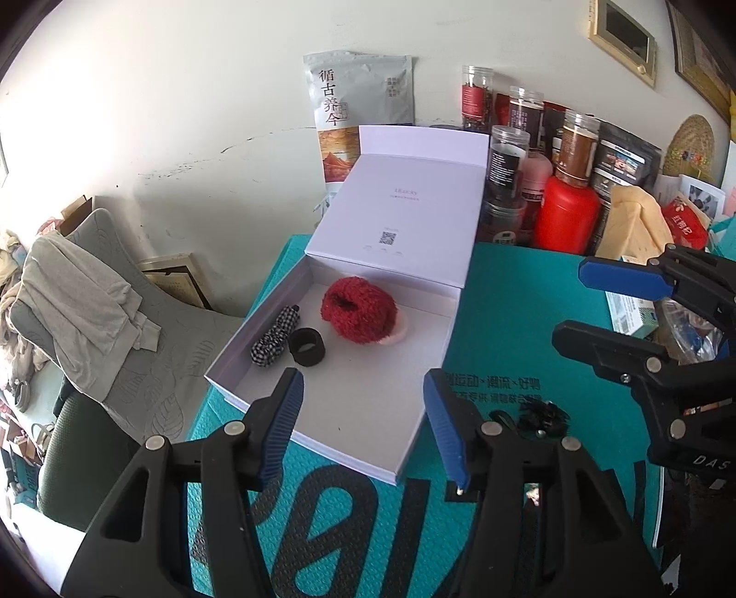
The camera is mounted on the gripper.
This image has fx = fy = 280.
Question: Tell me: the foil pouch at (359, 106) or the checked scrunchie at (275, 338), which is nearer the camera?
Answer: checked scrunchie

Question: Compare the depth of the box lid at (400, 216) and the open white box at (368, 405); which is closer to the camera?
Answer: open white box

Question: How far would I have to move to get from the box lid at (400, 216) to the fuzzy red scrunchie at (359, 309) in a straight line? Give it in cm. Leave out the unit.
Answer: 16.5

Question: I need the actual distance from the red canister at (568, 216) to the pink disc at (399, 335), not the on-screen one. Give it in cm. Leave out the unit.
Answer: 32.7

